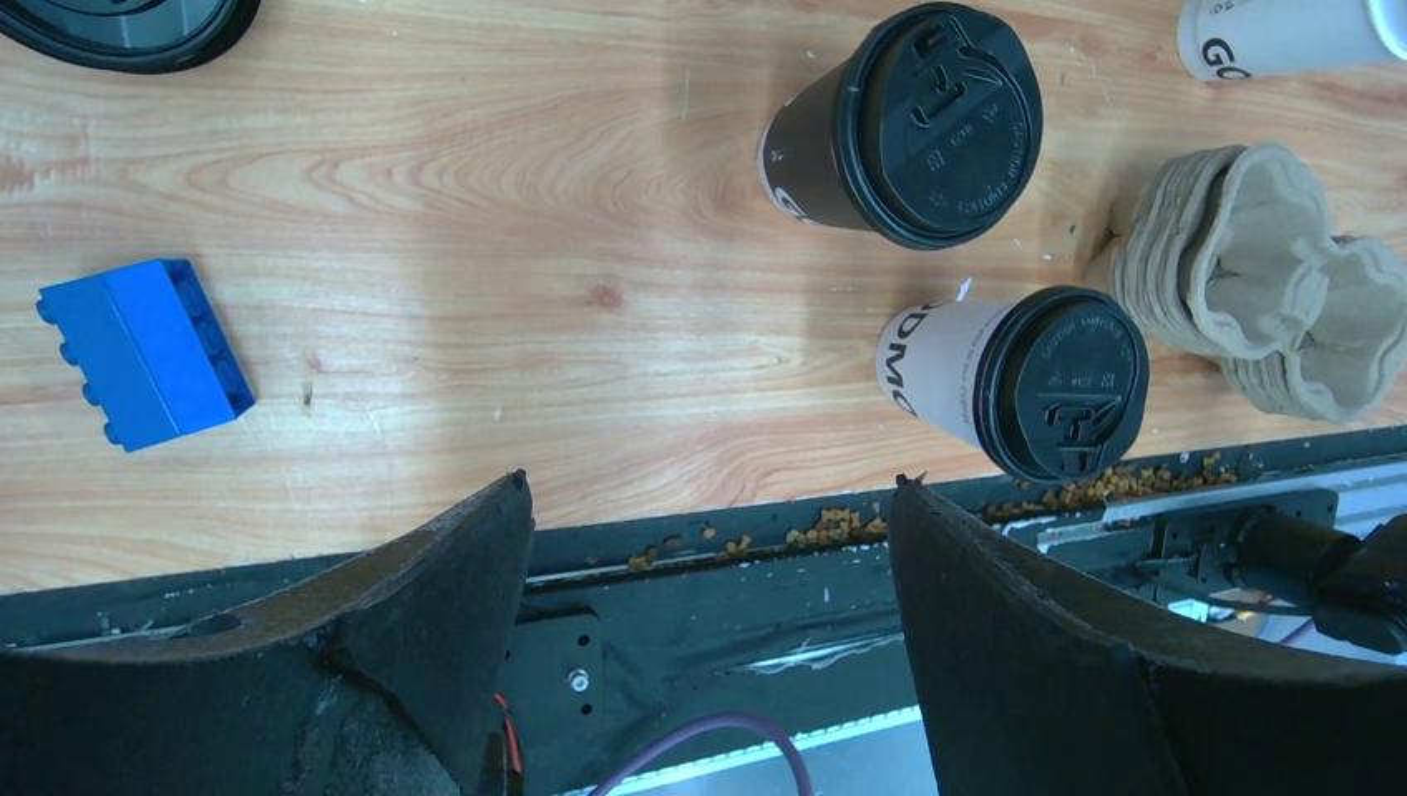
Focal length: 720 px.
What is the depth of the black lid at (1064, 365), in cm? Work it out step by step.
Actual size ≈ 8.4 cm
Opposite edges: (1051, 481), (1073, 288)
Apparent size = √((1073 − 1051)² + (481 − 288)²) = 194 px
Distance = focal length × actual size / apparent size = 720 × 8.4 / 194 = 31.2 cm
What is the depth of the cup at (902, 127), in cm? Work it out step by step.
Actual size ≈ 8.4 cm
Opposite edges: (846, 61), (989, 228)
Apparent size = √((989 − 846)² + (228 − 61)²) = 220 px
Distance = focal length × actual size / apparent size = 720 × 8.4 / 220 = 27.5 cm
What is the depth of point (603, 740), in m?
0.389
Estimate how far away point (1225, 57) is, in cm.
42.3
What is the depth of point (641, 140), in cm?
34.1
